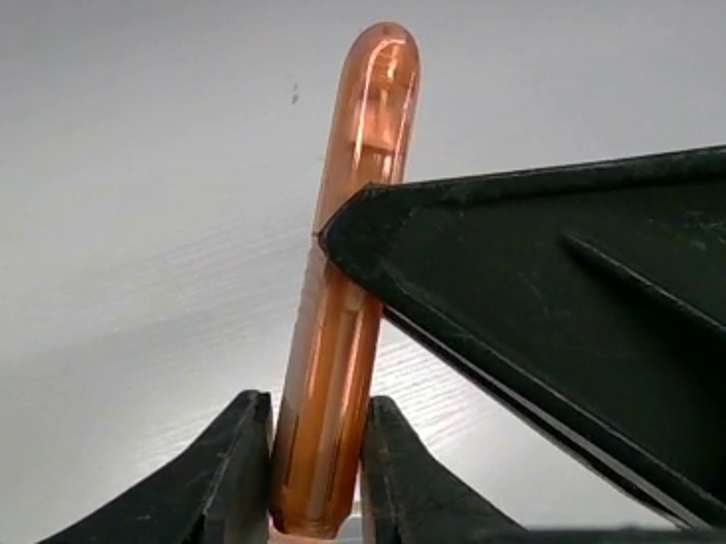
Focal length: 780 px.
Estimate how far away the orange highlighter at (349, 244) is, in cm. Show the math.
Real size ≈ 8.2 cm
Opposite edges: (303, 535), (384, 25)
Apparent size = √((384 - 303)² + (535 - 25)²) = 516 px
Depth = focal length · real size / apparent size = 780 · 8.2 / 516 = 12.4 cm
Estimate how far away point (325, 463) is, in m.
0.121
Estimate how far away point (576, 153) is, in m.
0.506
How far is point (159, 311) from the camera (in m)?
0.391
